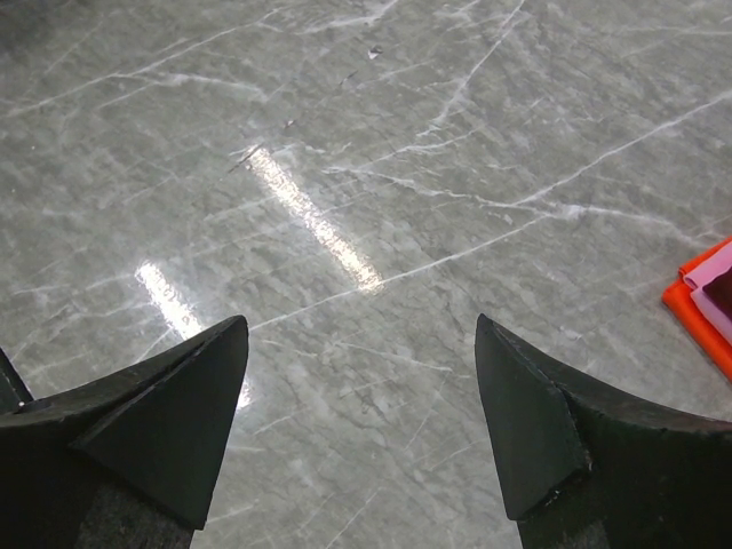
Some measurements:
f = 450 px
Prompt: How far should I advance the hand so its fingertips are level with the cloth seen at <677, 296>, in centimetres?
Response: roughly 12.3 centimetres

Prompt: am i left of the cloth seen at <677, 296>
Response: yes

